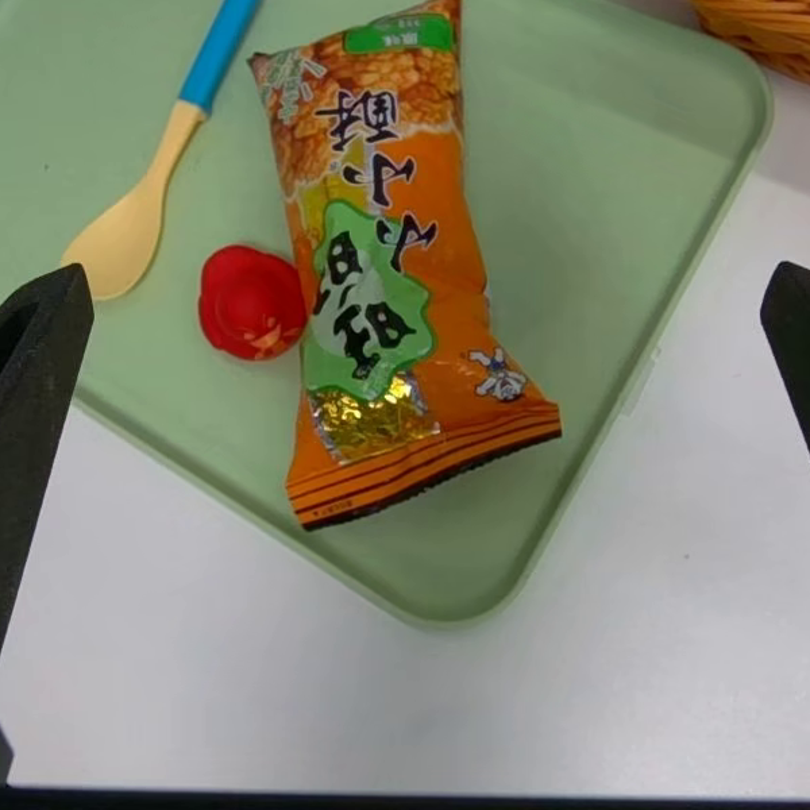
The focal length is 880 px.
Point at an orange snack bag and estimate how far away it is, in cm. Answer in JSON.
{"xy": [423, 402], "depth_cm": 31.0}
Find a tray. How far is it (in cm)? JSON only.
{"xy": [614, 103], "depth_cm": 37.7}
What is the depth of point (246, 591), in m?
0.35
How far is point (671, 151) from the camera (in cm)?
36.6
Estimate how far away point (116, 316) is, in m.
0.40
